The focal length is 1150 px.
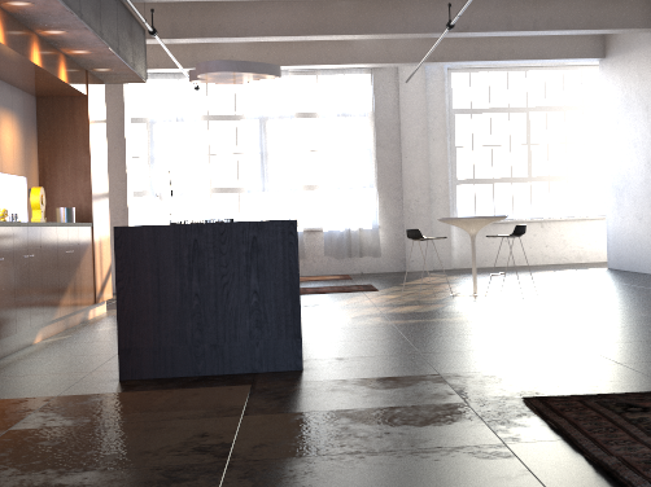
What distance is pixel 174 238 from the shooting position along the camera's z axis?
24.1ft

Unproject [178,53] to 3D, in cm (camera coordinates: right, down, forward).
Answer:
(-230, -299, 1826)

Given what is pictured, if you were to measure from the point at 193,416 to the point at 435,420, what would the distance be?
1251mm

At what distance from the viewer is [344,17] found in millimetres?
15449

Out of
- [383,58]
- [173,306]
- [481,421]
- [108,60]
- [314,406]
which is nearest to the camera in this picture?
[481,421]

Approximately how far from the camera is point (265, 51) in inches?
720

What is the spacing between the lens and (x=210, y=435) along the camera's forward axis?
5.20 meters

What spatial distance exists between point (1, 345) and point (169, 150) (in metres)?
12.2

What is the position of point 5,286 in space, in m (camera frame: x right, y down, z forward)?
(-2.42, 0.33, 9.07)

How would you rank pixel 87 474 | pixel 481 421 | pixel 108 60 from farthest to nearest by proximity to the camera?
pixel 108 60 > pixel 481 421 > pixel 87 474

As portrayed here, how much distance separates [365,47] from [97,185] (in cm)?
652

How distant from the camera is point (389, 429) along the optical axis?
5.10 metres

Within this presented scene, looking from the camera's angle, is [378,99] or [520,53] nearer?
[520,53]

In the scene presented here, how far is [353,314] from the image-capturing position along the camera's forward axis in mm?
11717

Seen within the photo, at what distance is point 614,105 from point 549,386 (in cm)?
1275

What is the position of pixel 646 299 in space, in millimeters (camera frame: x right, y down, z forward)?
(3327, 589, 11685)

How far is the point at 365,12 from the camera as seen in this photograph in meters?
15.5

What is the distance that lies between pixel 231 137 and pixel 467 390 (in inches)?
609

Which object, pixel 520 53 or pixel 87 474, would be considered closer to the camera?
pixel 87 474

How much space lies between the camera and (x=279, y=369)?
24.2 ft

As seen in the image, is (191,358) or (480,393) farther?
(191,358)

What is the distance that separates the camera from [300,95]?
2116cm

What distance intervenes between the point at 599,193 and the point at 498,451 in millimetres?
17682
